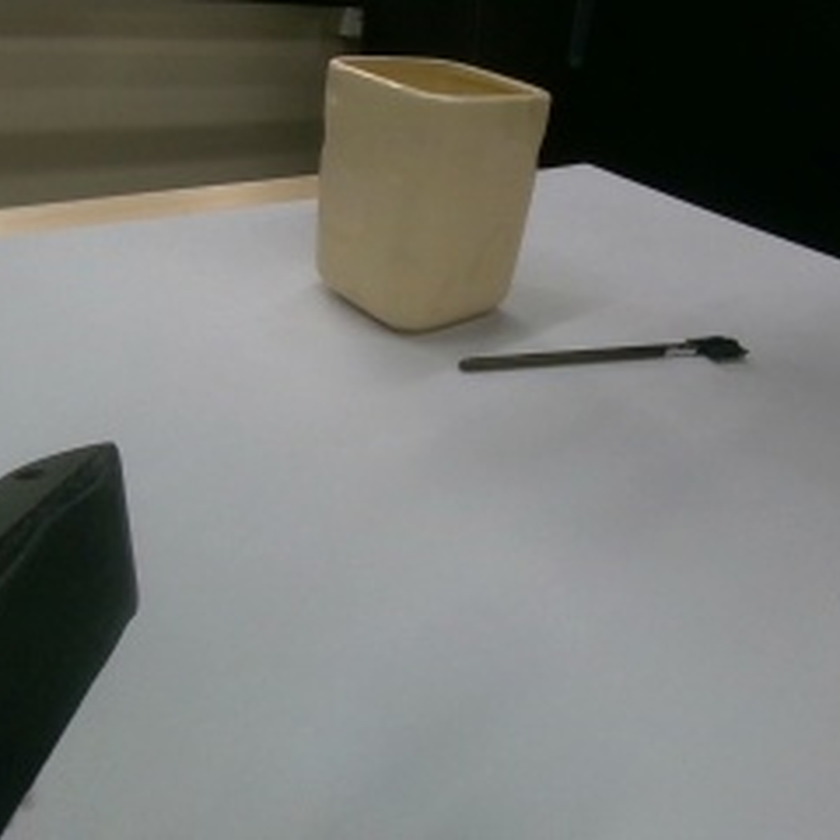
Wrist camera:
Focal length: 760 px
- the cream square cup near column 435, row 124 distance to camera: 30.8 centimeters
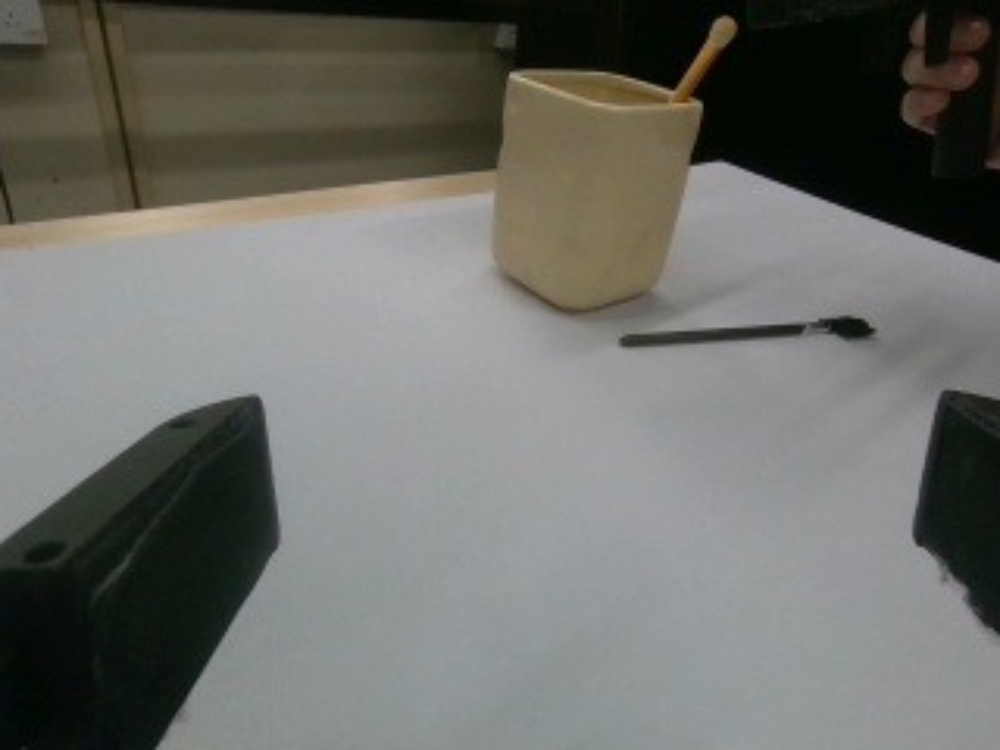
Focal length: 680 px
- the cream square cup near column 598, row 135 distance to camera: 31.6 centimeters
